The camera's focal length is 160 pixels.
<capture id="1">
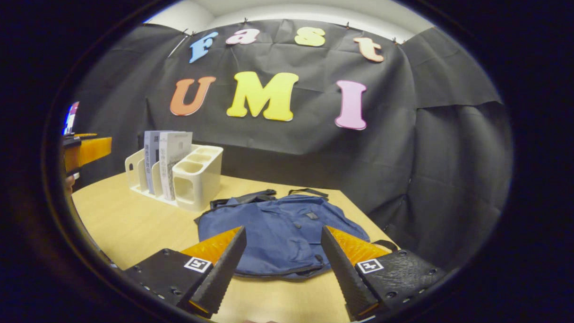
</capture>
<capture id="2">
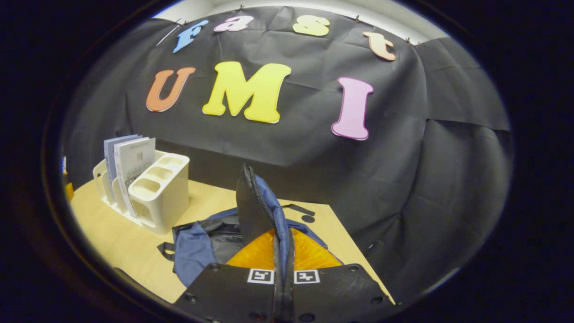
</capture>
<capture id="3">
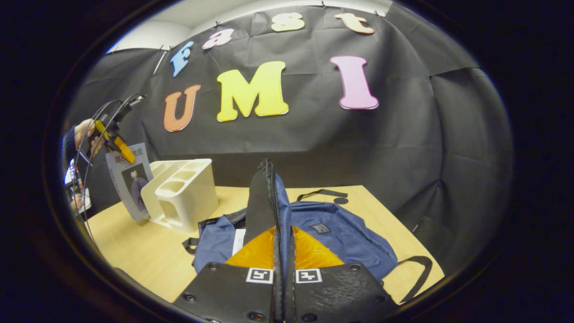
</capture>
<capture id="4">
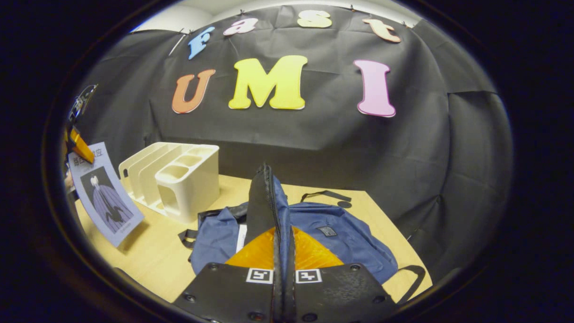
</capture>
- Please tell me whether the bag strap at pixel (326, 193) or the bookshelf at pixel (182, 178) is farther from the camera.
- the bag strap
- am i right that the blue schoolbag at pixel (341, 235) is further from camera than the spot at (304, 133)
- no
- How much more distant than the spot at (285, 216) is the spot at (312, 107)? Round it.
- 43 centimetres
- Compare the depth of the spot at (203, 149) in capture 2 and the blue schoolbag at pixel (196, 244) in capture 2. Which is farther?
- the spot at (203, 149) in capture 2
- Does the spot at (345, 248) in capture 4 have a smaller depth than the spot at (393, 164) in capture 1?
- yes
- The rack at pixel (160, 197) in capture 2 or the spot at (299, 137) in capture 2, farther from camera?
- the spot at (299, 137) in capture 2
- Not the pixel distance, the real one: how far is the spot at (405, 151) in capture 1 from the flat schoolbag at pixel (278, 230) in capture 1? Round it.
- 81 centimetres
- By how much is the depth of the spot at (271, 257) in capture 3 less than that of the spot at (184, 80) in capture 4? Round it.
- 58 centimetres
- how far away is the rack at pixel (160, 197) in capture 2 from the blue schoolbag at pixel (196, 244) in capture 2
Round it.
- 15 centimetres
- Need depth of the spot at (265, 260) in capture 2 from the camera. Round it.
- 8 centimetres
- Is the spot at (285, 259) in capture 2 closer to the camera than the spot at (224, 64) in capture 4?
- yes
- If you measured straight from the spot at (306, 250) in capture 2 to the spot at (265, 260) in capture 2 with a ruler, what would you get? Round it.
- 3 centimetres
